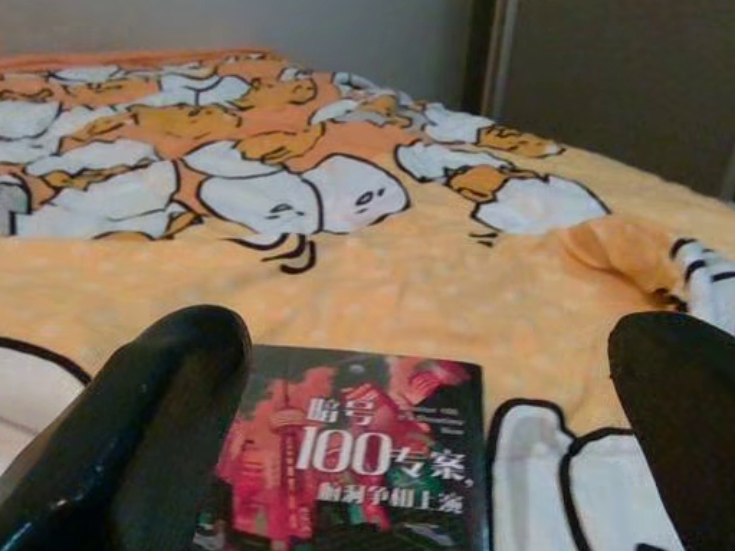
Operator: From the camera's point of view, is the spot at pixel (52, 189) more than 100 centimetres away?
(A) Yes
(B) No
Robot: B
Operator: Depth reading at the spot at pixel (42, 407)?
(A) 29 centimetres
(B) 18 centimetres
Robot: A
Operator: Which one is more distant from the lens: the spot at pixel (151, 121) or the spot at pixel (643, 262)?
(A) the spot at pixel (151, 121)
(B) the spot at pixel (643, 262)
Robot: A
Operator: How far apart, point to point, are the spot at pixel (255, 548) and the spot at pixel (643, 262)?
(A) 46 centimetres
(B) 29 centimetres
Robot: B
